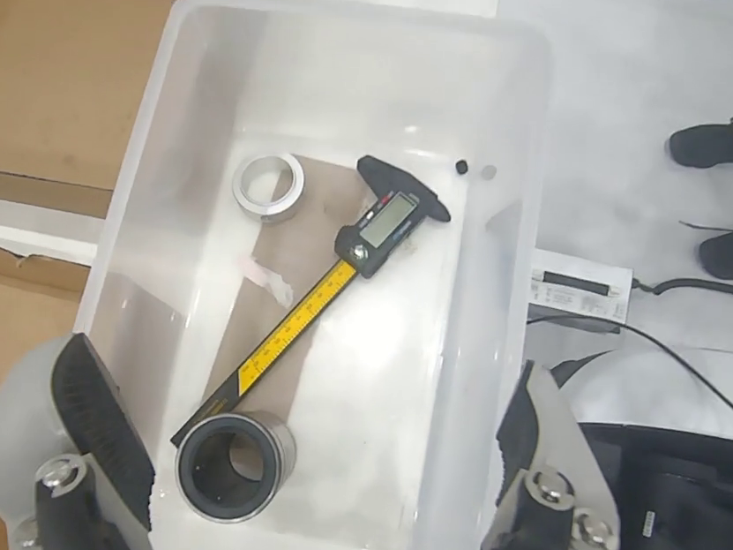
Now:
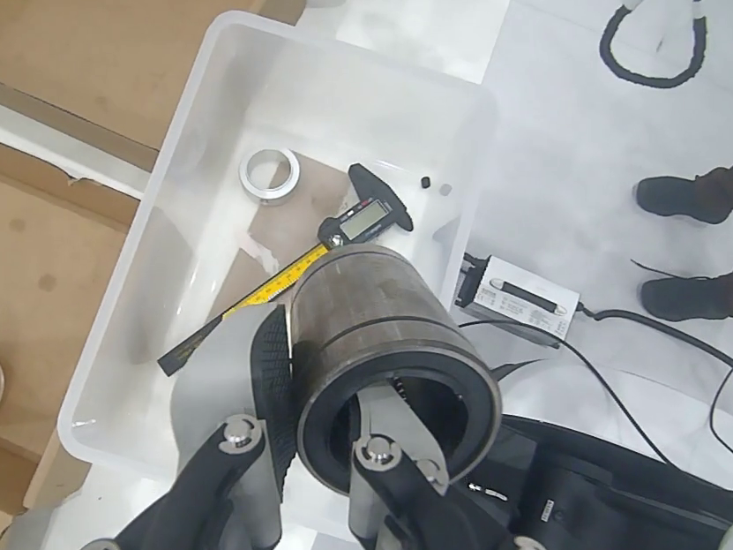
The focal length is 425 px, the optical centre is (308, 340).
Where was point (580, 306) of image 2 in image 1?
[636, 283]
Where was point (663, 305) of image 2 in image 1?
[727, 265]
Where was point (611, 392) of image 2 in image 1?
[699, 376]
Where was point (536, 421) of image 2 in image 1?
[619, 425]
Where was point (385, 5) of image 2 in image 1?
out of view
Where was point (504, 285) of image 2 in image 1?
[546, 275]
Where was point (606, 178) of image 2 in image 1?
[633, 140]
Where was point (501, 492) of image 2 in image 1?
hidden
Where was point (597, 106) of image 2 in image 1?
[606, 67]
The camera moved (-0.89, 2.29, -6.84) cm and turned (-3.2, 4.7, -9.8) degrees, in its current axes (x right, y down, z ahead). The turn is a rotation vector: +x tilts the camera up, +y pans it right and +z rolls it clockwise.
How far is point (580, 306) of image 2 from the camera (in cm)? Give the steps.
Match in image 1: (636, 283)
Lens distortion: too large to triangulate
Depth ~ 103.8 cm
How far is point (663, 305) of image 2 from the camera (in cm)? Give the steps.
Match in image 1: (727, 265)
Lens distortion: too large to triangulate
Depth ~ 102.0 cm
